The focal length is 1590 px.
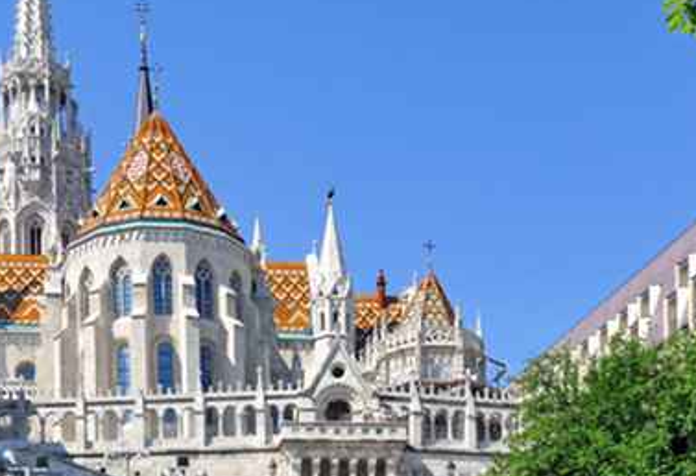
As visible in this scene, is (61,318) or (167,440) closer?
(167,440)

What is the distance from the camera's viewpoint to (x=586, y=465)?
4111 centimetres

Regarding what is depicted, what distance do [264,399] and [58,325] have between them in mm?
18666

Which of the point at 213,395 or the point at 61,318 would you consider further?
the point at 61,318

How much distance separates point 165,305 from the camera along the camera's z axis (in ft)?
236

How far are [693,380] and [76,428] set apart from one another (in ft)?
86.6

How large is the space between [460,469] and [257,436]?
7.54 meters

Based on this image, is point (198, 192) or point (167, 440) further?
point (198, 192)

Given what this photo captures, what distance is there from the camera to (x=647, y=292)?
2844 inches

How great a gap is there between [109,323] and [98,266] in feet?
9.42

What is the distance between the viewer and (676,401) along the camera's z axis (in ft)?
135

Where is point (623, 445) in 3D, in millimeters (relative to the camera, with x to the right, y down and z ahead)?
(7052, 5336, 40976)

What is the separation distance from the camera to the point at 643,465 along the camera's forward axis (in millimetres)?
39811

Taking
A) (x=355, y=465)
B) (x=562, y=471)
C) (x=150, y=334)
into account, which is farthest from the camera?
(x=150, y=334)

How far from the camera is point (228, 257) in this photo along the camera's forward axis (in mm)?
74072

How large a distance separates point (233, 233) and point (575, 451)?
3559 cm

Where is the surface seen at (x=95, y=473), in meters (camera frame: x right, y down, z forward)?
(-8.93, 8.31, 55.45)

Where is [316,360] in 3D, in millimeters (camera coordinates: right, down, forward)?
(-1279, 5008, 64717)

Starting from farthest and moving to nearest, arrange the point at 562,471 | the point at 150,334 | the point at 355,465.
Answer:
1. the point at 150,334
2. the point at 355,465
3. the point at 562,471

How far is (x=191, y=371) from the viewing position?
7062 cm

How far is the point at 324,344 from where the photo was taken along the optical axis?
71.4m

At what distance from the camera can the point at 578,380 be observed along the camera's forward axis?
148 ft

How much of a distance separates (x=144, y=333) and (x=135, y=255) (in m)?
3.66
